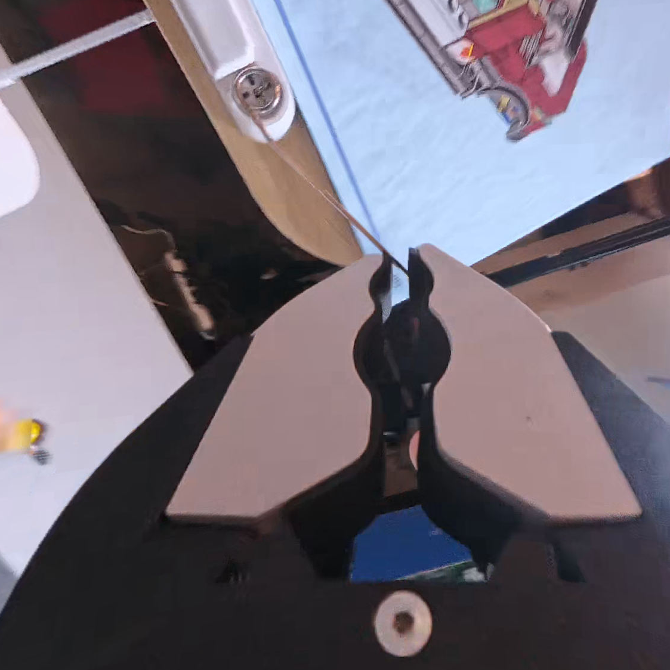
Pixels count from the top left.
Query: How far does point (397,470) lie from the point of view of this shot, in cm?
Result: approx. 254.1 centimeters
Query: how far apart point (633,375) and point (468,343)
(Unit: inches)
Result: approx. 213.5 inches
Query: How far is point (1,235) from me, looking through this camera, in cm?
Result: approx. 23.6 centimeters
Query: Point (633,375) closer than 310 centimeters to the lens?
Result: nope
